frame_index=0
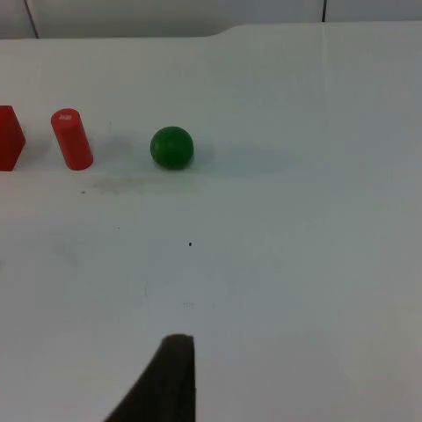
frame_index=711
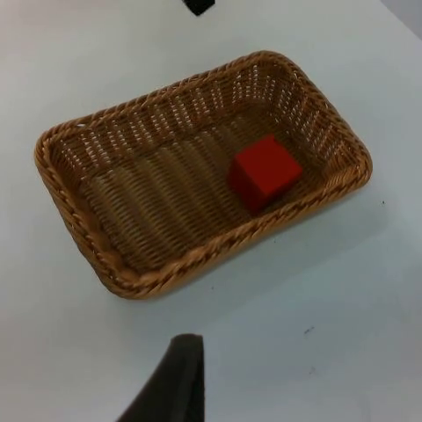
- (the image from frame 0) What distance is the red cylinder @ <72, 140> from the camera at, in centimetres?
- 53.3 centimeters
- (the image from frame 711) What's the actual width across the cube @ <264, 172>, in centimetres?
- 6.5 centimeters
